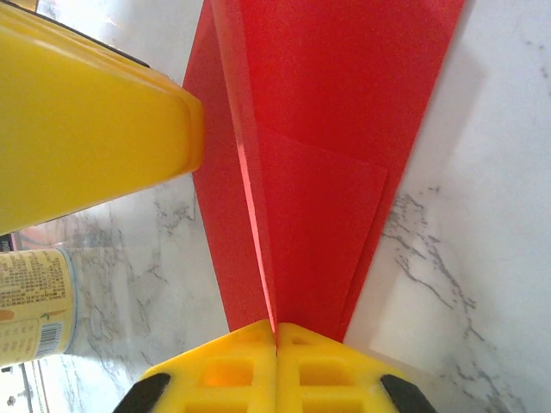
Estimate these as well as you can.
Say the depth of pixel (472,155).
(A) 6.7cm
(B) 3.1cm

(A) 6.7cm

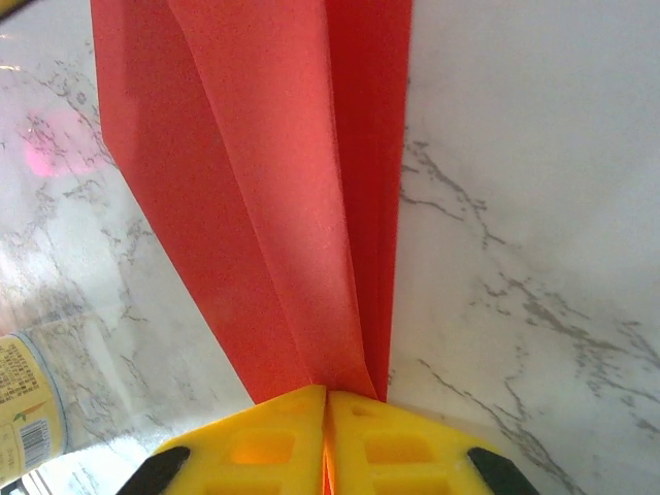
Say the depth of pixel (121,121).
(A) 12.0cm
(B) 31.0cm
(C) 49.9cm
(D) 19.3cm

(A) 12.0cm

